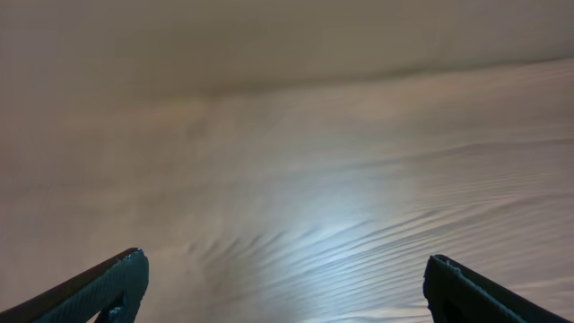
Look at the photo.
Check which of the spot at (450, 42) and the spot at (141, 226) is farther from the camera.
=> That's the spot at (450, 42).
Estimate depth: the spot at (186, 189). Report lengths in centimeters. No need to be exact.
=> Approximately 43 centimeters.
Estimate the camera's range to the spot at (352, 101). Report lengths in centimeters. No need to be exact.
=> Around 50 centimeters.
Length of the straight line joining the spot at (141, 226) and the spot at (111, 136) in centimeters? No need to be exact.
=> My estimate is 15 centimeters.
